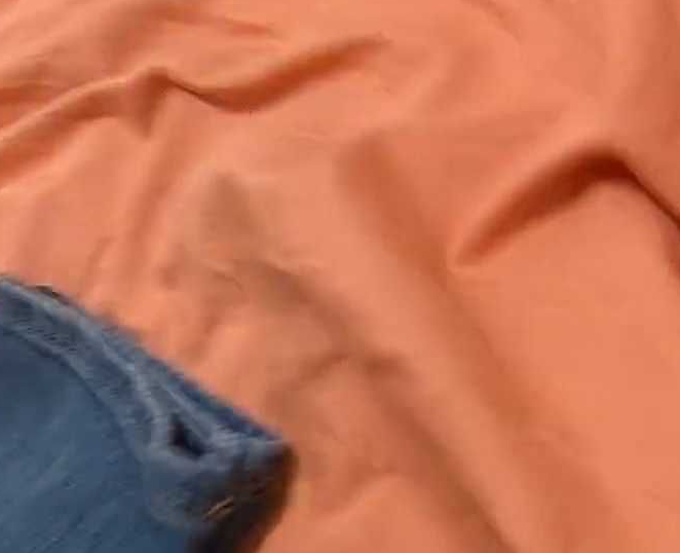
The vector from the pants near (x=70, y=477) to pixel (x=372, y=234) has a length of 0.13 m.
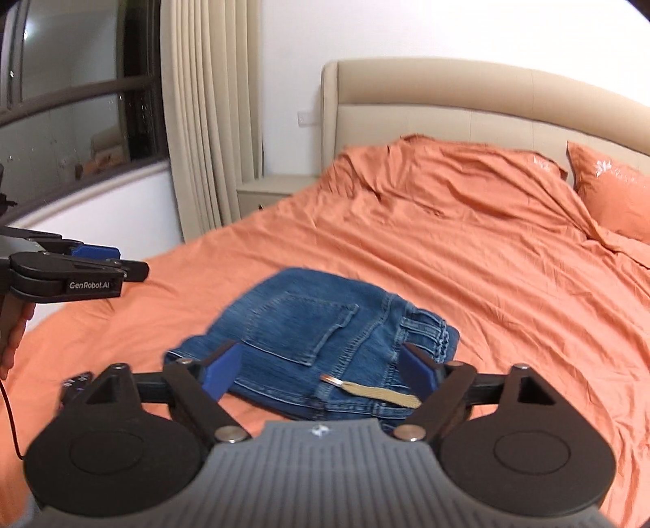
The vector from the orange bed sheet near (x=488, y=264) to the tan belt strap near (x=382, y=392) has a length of 0.42 m.
